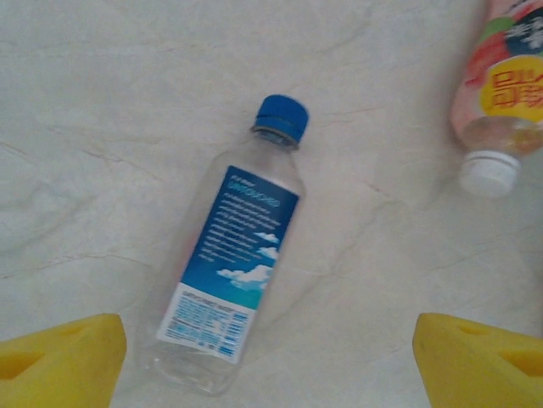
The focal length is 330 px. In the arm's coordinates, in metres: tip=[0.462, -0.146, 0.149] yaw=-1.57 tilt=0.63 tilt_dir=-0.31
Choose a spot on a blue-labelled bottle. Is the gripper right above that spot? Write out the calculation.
Blue-labelled bottle: at (202, 303)
Spot straight below the gripper: (236, 298)
Gap right in the image ~ -0.017 m
Gap up in the image ~ -0.002 m
Image right, in the arm's axes = (cos(yaw), sin(yaw)) = (cos(-1.57), sin(-1.57)) = (0.001, -1.000)
Image up, in the arm's axes = (-sin(yaw), cos(yaw)) = (1.000, 0.001)
Move = gap right * image right + gap up * image up = -0.017 * (0.001, -1.000) + (-0.002) * (1.000, 0.001) = (-0.002, 0.017) m
New position = tip + move = (0.462, -0.146) + (-0.002, 0.017) = (0.460, -0.129) m
Distance to move = sqrt((-0.002)**2 + 0.017**2) = 0.017 m
Lined up (within 0.02 m)? 0.017 < 0.02, so yes
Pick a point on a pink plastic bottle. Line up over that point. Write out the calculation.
Pink plastic bottle: at (496, 116)
Spot straight below the gripper: (236, 298)
Gap right in the image ~ 0.163 m
Gap up in the image ~ 0.104 m
Image right, in the arm's axes = (cos(yaw), sin(yaw)) = (cos(-1.57), sin(-1.57)) = (0.001, -1.000)
Image up, in the arm's axes = (-sin(yaw), cos(yaw)) = (1.000, 0.001)
Move = gap right * image right + gap up * image up = 0.163 * (0.001, -1.000) + 0.104 * (1.000, 0.001) = (0.104, -0.163) m
New position = tip + move = (0.462, -0.146) + (0.104, -0.163) = (0.566, -0.309) m
Distance to move = sqrt(0.104**2 + (-0.163)**2) = 0.193 m
Lined up already (within 0.02 m)? 0.193 >= 0.02, so no
